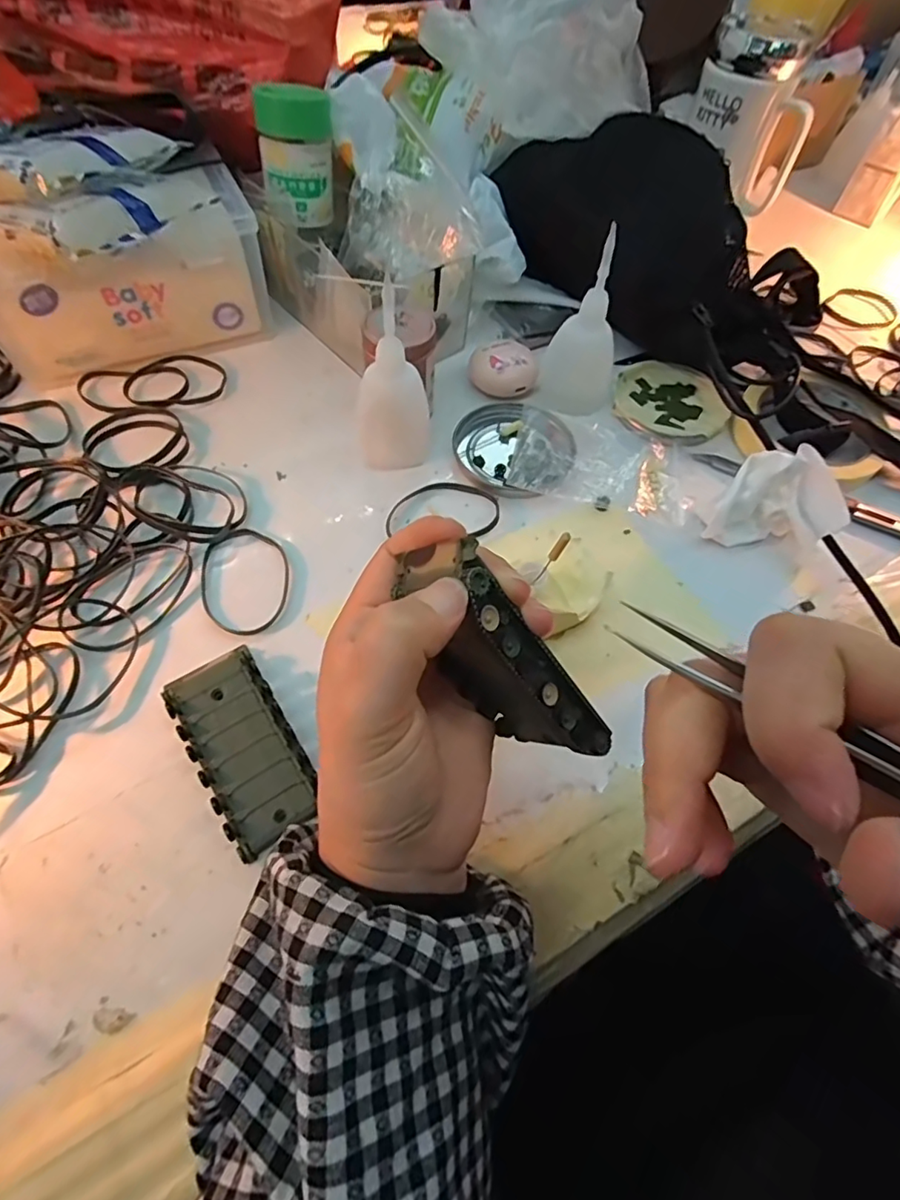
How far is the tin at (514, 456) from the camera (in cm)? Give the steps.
Edge pixels: (452, 449), (576, 449)
Real span ≈ 8.2 cm
Apparent span = 576 − 452 = 124 px
Focal length ≈ 560 px
Depth = focal length × real span / apparent span = 560 × 8.2 / 124 = 37.0 cm
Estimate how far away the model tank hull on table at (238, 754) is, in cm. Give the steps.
Edge pixels: (192, 670), (280, 837)
Real span ≈ 8.7 cm
Apparent span = √((280 − 192)² + (837 − 670)²) = 189 px
Depth = focal length × real span / apparent span = 560 × 8.7 / 189 = 25.8 cm
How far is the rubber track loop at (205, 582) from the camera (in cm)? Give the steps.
Edge pixels: (245, 527), (245, 637)
Real span ≈ 6.1 cm
Apparent span = 637 − 527 = 110 px
Depth = focal length × real span / apparent span = 560 × 6.1 / 110 = 31.1 cm
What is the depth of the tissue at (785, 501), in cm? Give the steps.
Edge pixels: (704, 517), (850, 517)
Real span ≈ 8.6 cm
Apparent span = 850 − 704 = 146 px
Depth = focal length × real span / apparent span = 560 × 8.6 / 146 = 33.0 cm
